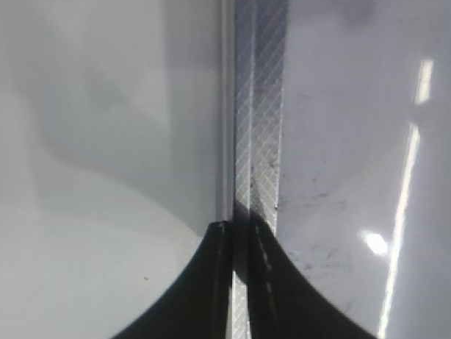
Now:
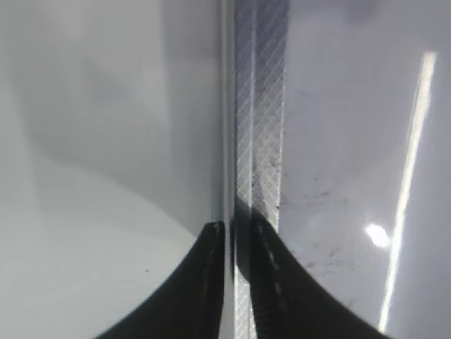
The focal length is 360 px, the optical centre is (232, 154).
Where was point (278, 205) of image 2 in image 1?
[276, 206]
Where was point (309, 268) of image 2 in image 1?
[307, 271]
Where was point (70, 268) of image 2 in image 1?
[70, 267]
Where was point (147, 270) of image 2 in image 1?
[146, 271]
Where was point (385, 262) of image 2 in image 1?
[383, 264]
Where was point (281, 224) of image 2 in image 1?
[279, 226]
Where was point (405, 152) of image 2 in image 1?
[402, 154]
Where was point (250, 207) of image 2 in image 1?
[248, 207]
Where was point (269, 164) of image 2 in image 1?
[267, 165]
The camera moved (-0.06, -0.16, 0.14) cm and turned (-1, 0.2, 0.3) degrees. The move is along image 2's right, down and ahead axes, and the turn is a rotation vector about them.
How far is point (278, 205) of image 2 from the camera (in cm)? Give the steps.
Match in image 1: (276, 206)
Lens distortion: small
Corrected for the turn = (276, 206) rotated by (1, -0.2, -0.3) degrees = (275, 199)
Parallax in y = 199 - 205 = -6 px, too small to triangulate
Estimated depth: about 11.8 cm
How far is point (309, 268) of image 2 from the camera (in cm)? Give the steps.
Match in image 1: (307, 271)
Lens distortion: small
Corrected for the turn = (307, 271) rotated by (1, -0.2, -0.3) degrees = (306, 264)
Parallax in y = 264 - 268 = -4 px, too small to triangulate
Estimated depth: about 13.3 cm
